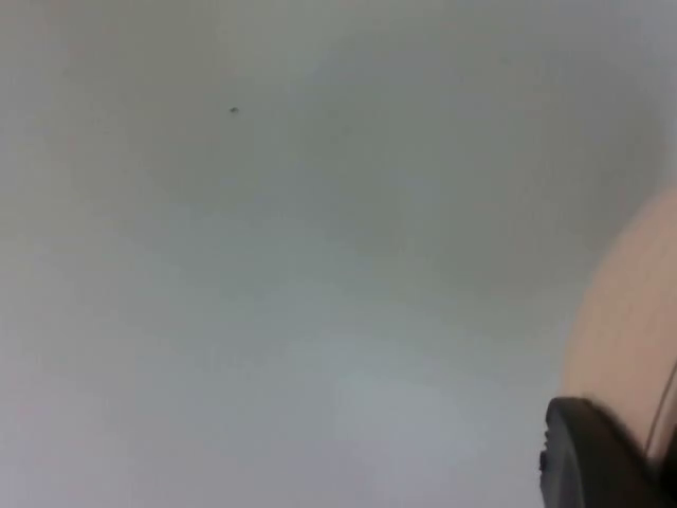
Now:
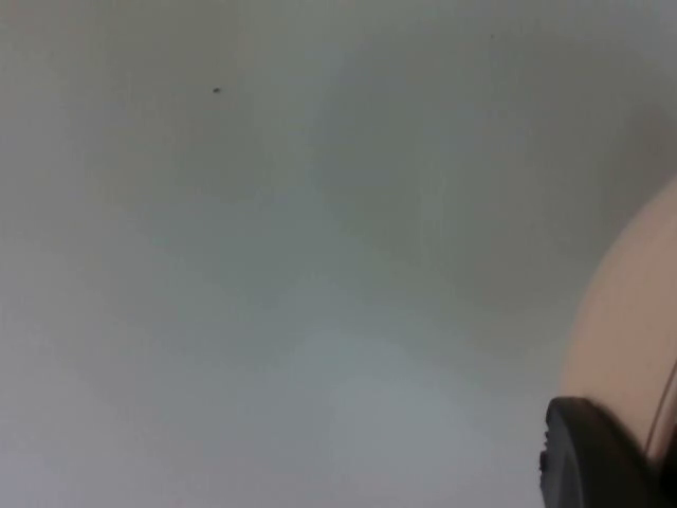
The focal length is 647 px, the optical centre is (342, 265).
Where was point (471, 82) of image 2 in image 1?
[483, 105]
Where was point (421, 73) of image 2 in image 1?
[434, 96]
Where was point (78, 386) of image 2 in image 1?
[88, 408]
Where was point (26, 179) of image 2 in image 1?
[37, 201]
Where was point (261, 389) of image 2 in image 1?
[272, 410]
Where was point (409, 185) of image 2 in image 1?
[421, 207]
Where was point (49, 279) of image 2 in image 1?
[59, 302]
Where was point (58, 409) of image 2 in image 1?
[68, 431]
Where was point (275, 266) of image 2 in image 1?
[287, 287]
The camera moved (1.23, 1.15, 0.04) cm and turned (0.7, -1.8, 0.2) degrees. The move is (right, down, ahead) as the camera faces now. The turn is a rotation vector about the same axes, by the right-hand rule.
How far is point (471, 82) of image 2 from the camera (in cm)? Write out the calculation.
Match in image 1: (483, 105)
Lens distortion: small
Corrected for the turn = (483, 105) rotated by (-0.7, 1.8, -0.2) degrees = (503, 112)
Shift in x = 503 - 471 = 32 px
Pixels from centre = 503 - 342 = 161 px
Depth = (focal length * move right - pixels from centre * move ahead) / shift = (647 * 1.23 - 161 * 0.04) / 32 = (795.81 - 6.44) / 32 = 789.37 / 32 = 24.7 cm
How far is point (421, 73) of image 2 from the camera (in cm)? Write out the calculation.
Match in image 1: (434, 96)
Lens distortion: small
Corrected for the turn = (434, 96) rotated by (-0.7, 1.8, -0.2) degrees = (454, 103)
Shift in x = 454 - 421 = 33 px
Pixels from centre = 454 - 342 = 112 px
Depth = (focal length * move right - pixels from centre * move ahead) / shift = (647 * 1.23 - 112 * 0.04) / 33 = (795.81 - 4.48) / 33 = 791.33 / 33 = 24.0 cm
